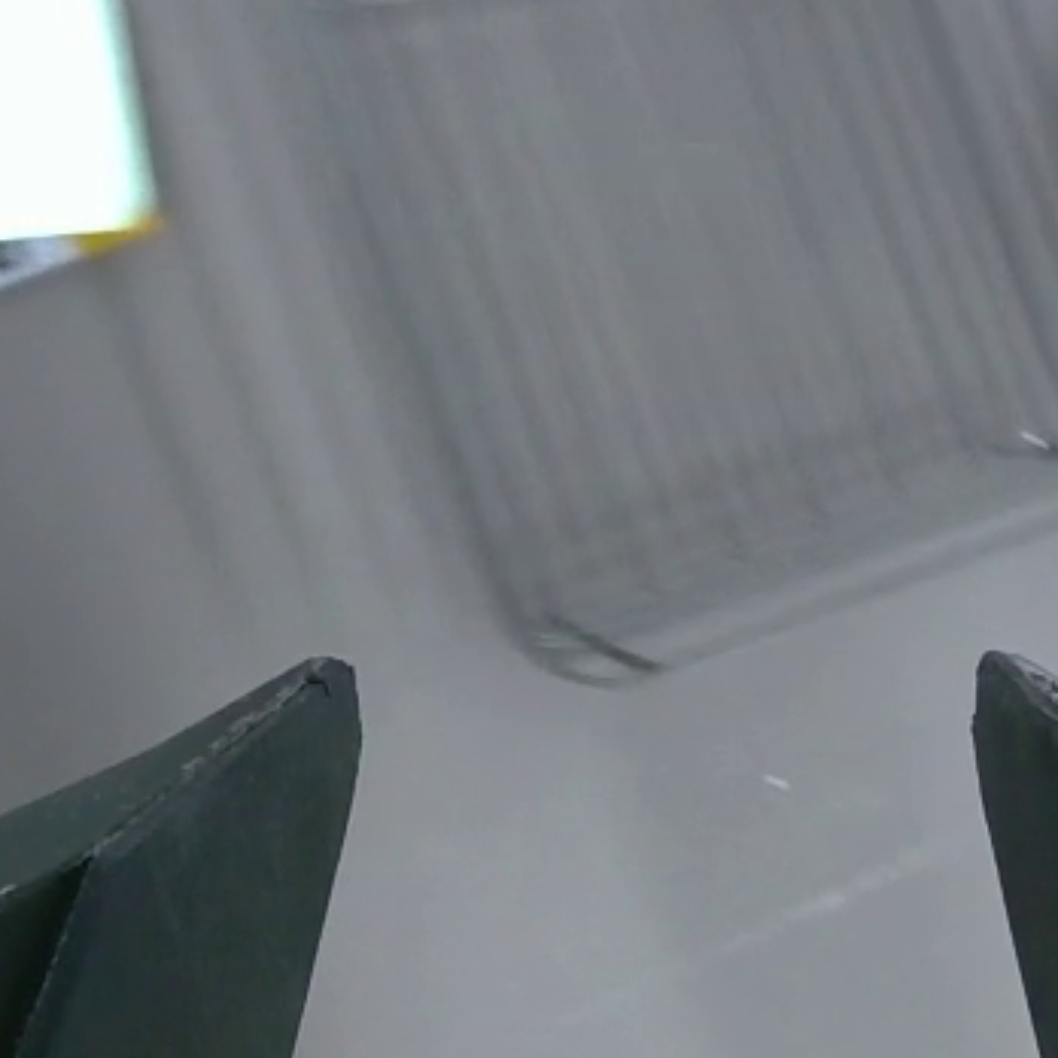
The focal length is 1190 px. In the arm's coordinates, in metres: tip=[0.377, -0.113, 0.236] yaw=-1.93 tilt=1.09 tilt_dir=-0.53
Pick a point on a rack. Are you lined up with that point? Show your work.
Rack: at (722, 196)
Spot straight below the gripper: (452, 730)
Gap right in the picture ≈ 0.084 m
Gap up in the picture ≈ 0.178 m
Picture right, in the arm's axes = (cos(yaw), sin(yaw)) = (cos(-1.93), sin(-1.93)) = (-0.352, -0.936)
Picture up, in the arm's axes = (-sin(yaw), cos(yaw)) = (0.936, -0.352)
Move = gap right * picture right + gap up * picture up = 0.084 * (-0.352, -0.936) + 0.178 * (0.936, -0.352) = (0.137, -0.141) m
Goal = tip + move = (0.377, -0.113) + (0.137, -0.141) = (0.514, -0.254) m
Length of the move = sqrt(0.137^2 + (-0.141)^2) = 0.197 m
Lined up (within 0.02 m)? 0.197 >= 0.02, so no
